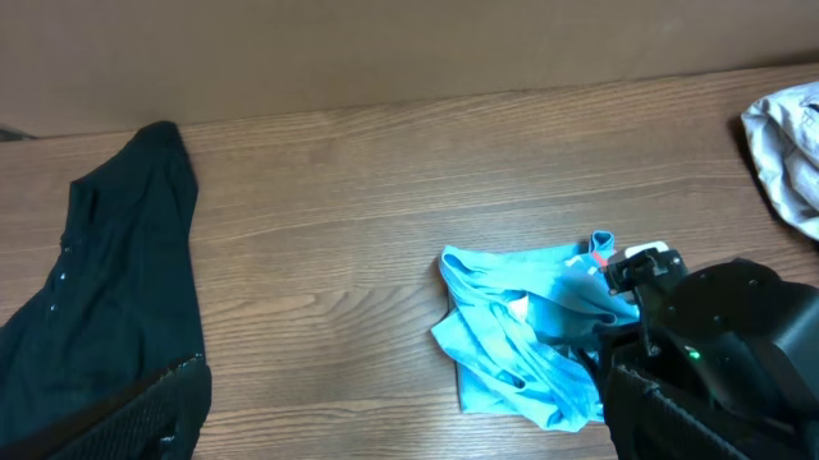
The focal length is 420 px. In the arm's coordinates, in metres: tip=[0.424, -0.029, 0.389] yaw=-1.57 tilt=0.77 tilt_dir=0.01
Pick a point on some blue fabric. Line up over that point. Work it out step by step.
Blue fabric: pixel (509, 344)
Going straight down, the gripper lands at: (409, 369)
Offset right in the picture: about 0.104 m
Offset up in the picture: about 0.026 m
Picture right, in the arm's axes = (cos(yaw), sin(yaw)) = (cos(-1.57), sin(-1.57)) = (0.001, -1.000)
Picture up, in the arm's axes = (-sin(yaw), cos(yaw)) = (1.000, 0.001)
Move = offset right * picture right + offset up * picture up = 0.104 * (0.001, -1.000) + 0.026 * (1.000, 0.001) = (0.026, -0.104) m
New position = tip + move = (0.424, -0.029) + (0.026, -0.104) = (0.450, -0.133) m
Distance to move = sqrt(0.026^2 + (-0.104)^2) = 0.107 m
Lined up already (within 0.02 m)? 0.107 >= 0.02, so no
